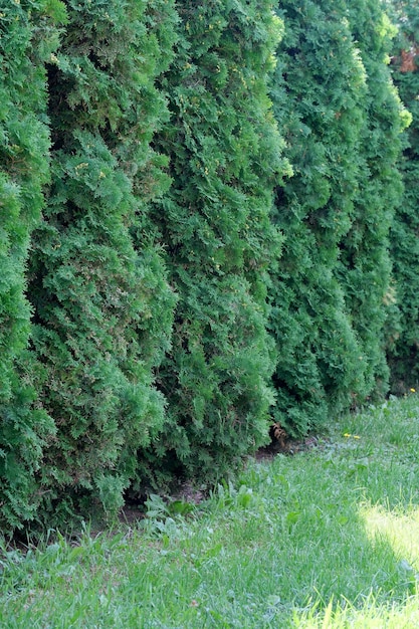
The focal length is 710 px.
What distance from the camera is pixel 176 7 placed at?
16.4 ft

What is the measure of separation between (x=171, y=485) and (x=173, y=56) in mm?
2929

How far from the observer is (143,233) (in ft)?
15.3

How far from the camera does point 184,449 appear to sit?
4738mm

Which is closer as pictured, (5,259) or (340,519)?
(5,259)

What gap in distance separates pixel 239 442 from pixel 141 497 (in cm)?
77

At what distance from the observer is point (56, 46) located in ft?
11.9

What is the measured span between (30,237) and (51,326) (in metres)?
0.50

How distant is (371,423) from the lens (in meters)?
6.71

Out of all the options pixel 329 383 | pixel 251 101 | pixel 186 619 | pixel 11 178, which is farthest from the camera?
pixel 329 383

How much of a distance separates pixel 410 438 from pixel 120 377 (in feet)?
10.0

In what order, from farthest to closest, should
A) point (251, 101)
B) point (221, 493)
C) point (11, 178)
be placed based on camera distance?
point (251, 101), point (221, 493), point (11, 178)

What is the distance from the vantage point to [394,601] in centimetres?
288

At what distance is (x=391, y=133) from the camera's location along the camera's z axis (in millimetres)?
7926

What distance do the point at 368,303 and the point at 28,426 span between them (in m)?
4.76

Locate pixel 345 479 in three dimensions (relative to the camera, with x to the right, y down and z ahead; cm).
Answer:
(94, 114, 491)

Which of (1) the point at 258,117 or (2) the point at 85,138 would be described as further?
(1) the point at 258,117

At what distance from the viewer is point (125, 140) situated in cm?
424

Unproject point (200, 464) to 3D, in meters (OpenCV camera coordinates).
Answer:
(-0.06, 1.03, 4.88)

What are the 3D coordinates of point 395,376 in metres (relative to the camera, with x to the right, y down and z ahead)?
(2.35, 0.78, 8.96)

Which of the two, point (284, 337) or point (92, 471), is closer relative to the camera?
point (92, 471)

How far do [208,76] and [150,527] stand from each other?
313 cm

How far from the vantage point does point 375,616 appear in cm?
273
